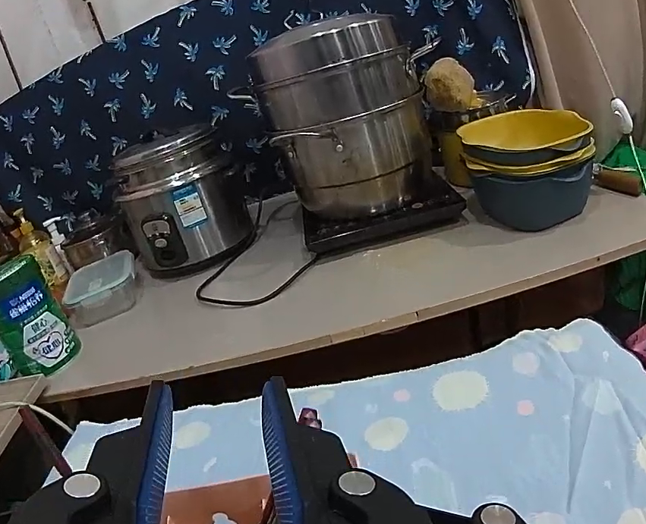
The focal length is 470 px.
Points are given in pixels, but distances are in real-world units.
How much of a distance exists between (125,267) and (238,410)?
1.510ft

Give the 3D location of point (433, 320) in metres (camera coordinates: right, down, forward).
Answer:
(0.173, 0.088, 0.716)

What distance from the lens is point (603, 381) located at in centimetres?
42.0

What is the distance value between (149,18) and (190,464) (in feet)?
3.442

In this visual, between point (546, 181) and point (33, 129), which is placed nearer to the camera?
point (546, 181)

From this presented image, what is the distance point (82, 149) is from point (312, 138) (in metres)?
0.676

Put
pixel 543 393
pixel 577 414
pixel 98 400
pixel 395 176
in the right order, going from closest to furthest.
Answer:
pixel 577 414 < pixel 543 393 < pixel 98 400 < pixel 395 176

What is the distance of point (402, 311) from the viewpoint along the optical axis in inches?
23.75

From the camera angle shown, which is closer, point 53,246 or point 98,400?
point 98,400

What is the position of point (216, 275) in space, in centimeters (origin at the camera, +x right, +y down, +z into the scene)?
(-19.4, 2.5, 84.7)

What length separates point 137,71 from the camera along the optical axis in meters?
0.972

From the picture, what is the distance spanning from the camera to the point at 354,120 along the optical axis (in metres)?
0.697

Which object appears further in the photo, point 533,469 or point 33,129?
point 33,129

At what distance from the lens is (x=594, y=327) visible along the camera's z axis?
508mm

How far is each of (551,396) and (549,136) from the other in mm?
489

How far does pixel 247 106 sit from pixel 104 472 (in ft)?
3.443

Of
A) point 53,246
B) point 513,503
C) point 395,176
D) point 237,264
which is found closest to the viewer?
point 513,503

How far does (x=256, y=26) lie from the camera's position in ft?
3.128

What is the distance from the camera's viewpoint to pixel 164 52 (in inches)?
37.77

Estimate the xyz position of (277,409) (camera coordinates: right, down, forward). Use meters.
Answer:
(-0.009, 0.033, 0.102)

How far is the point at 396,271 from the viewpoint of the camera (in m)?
0.699

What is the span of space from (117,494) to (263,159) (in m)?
1.084

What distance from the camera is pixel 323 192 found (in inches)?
30.68
